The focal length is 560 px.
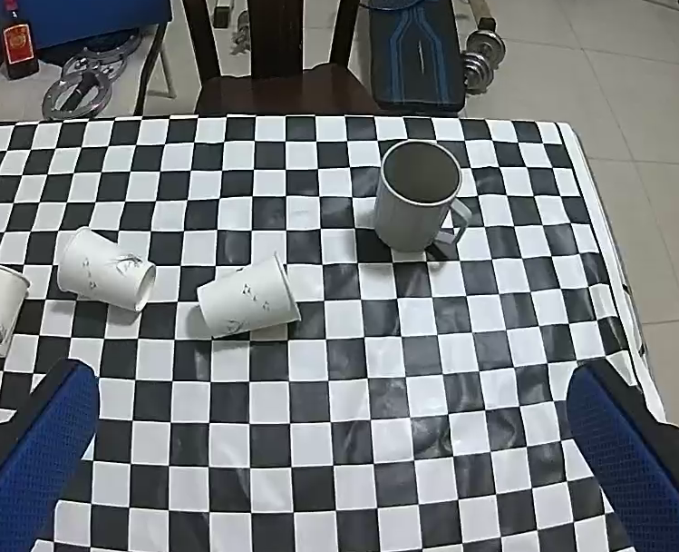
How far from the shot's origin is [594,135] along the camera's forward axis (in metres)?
1.766

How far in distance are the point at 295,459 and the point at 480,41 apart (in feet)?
5.567

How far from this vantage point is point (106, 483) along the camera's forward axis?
0.491 meters

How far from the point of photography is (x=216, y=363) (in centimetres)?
55.9

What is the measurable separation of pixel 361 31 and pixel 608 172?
996 millimetres

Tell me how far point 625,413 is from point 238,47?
198.4cm

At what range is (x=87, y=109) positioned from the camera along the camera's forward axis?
1.100 m

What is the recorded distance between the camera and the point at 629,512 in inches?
3.50

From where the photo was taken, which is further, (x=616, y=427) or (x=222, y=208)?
(x=222, y=208)

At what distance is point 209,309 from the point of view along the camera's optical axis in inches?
20.89

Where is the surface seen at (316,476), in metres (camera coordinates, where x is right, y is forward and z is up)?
(-0.021, 0.515, -0.193)

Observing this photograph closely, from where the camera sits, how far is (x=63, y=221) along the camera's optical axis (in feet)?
2.038

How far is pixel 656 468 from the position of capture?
8.2 centimetres

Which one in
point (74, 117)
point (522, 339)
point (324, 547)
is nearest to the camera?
point (324, 547)

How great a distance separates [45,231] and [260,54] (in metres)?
0.715

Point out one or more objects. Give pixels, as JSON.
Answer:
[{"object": "mug", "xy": [415, 194]}]

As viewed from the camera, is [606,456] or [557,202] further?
[557,202]

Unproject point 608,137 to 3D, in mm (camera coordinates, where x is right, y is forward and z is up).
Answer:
(959, 1772, 465)
